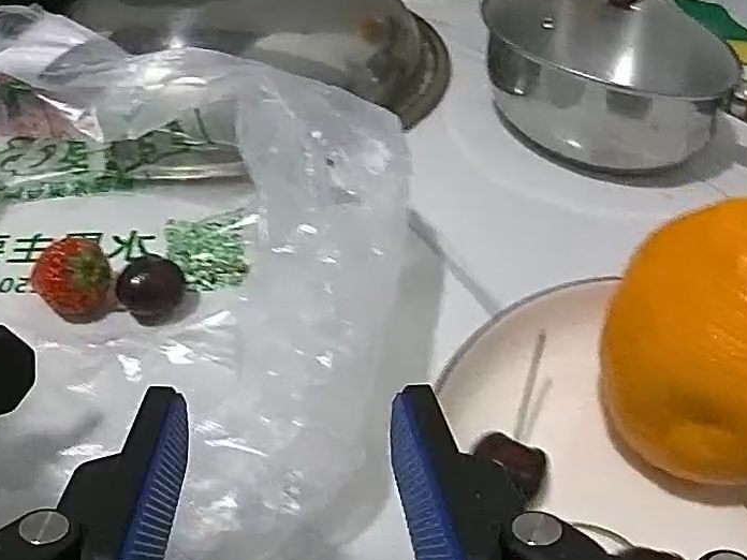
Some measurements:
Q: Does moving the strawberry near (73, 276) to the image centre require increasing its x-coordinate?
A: Yes
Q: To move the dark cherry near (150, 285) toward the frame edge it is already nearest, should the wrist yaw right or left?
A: Right
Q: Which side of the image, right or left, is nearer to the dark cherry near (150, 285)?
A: Left
